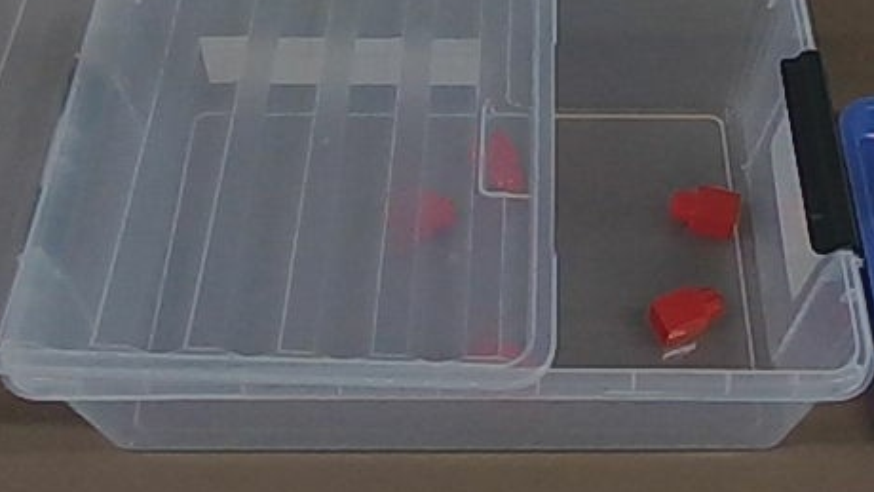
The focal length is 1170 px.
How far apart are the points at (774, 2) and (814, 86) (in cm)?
10.9
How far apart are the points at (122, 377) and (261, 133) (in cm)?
20.5
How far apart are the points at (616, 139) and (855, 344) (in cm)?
36.0
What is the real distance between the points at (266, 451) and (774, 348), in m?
0.416
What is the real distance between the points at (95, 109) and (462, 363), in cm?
35.5
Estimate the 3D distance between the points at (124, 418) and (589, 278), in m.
0.392
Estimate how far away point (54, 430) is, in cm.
91.0
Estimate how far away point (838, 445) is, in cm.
91.9
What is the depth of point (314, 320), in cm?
77.4
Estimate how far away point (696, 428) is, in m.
0.923
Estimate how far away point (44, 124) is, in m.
0.862
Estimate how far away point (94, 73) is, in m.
0.897
